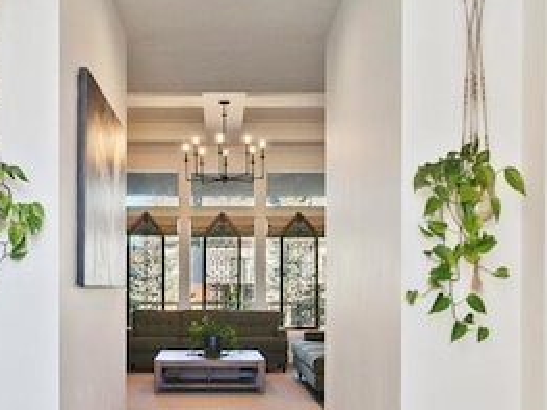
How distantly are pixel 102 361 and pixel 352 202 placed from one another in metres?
1.53

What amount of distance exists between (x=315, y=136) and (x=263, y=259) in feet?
8.05

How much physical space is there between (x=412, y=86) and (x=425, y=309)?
827mm

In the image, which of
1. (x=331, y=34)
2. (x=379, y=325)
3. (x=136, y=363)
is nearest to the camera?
(x=379, y=325)

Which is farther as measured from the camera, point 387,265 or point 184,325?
point 184,325

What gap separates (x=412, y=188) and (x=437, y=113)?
0.96ft

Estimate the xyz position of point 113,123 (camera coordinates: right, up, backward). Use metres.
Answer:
(-0.84, 0.42, -3.85)

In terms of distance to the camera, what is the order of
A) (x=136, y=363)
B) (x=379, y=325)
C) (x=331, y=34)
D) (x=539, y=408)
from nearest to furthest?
(x=539, y=408)
(x=379, y=325)
(x=331, y=34)
(x=136, y=363)

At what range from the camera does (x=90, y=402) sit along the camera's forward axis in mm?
3284

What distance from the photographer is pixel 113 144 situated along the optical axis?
383 cm

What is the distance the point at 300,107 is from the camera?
9350 millimetres

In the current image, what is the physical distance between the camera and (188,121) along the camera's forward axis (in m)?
10.2

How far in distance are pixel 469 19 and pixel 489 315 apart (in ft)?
3.56

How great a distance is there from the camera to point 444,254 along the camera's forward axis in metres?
2.65

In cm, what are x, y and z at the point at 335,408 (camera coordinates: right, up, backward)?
(37, -122, -429)

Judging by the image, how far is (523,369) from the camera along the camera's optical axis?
2693mm

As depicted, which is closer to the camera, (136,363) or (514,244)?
(514,244)

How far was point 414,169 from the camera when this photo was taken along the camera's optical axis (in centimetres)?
281

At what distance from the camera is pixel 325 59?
514 centimetres

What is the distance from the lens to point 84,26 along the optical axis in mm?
3327

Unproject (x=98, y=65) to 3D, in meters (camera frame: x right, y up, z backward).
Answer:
(-0.88, 0.69, -3.71)

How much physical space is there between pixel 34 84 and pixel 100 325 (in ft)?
4.48

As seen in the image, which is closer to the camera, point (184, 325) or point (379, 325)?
point (379, 325)
